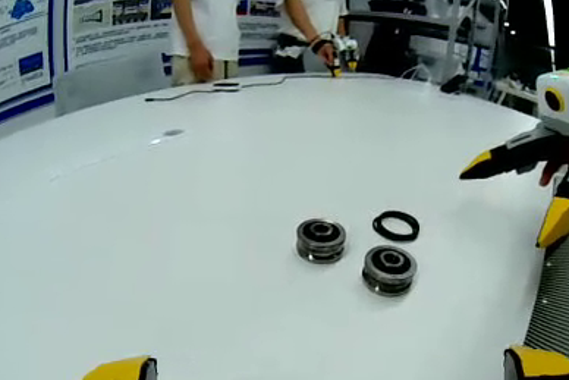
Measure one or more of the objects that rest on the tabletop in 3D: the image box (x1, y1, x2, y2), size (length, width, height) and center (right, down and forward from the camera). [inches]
metal bearing: [362, 245, 416, 296], [1.5, 1.4, 0.8], [3.1, 2.5, 8.8] in

